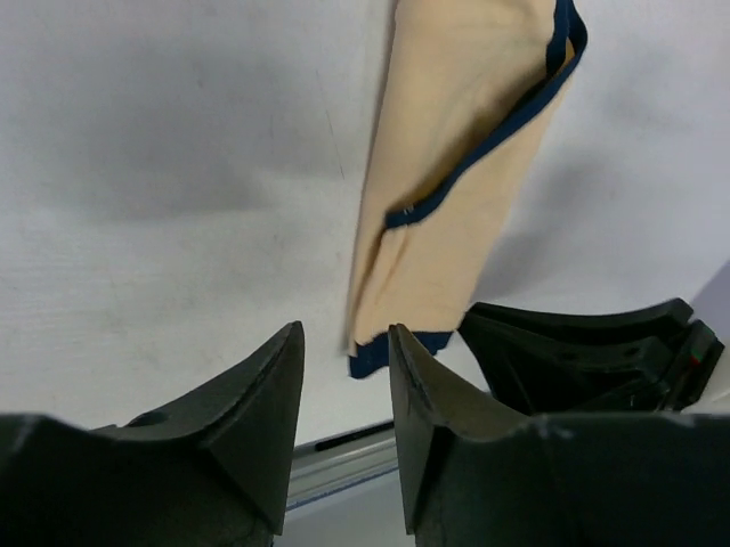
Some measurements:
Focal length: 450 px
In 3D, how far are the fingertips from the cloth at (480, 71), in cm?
about 12.9 centimetres
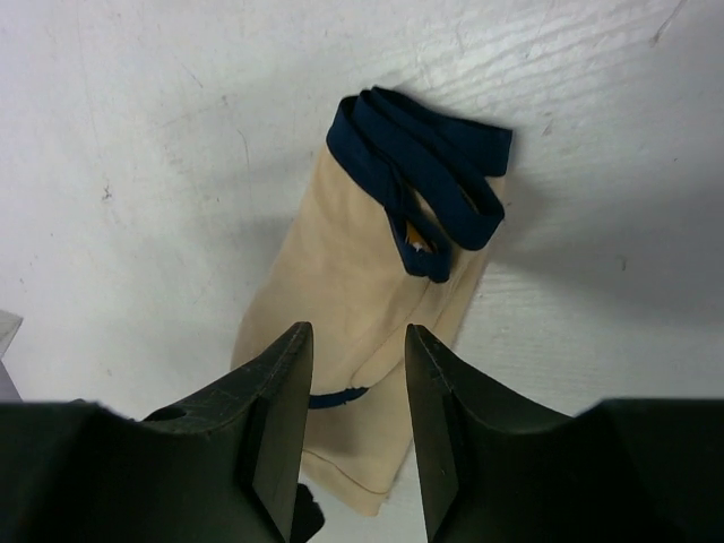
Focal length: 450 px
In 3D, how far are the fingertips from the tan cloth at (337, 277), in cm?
about 4.5 centimetres
